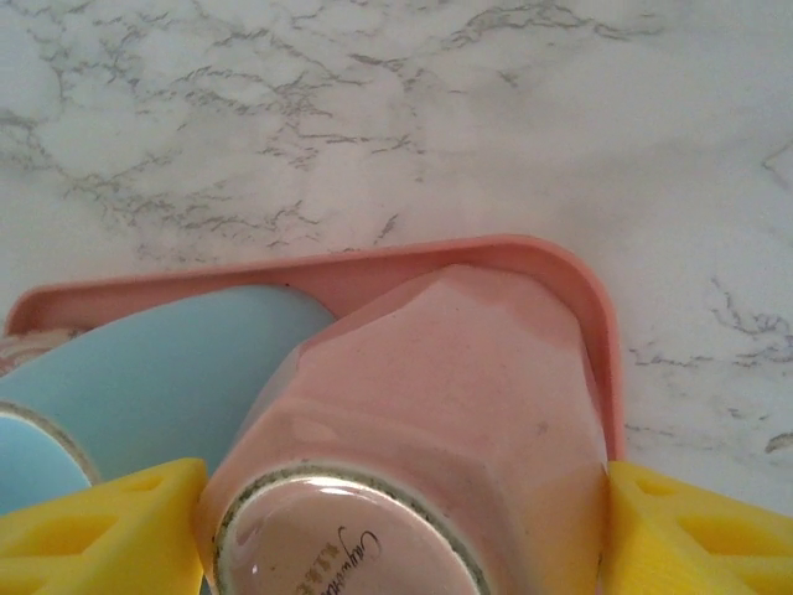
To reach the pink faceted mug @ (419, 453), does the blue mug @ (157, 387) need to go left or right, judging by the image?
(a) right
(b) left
a
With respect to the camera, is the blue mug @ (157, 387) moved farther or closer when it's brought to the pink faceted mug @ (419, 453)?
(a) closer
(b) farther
a
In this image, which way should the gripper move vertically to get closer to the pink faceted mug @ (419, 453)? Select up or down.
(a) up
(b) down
a
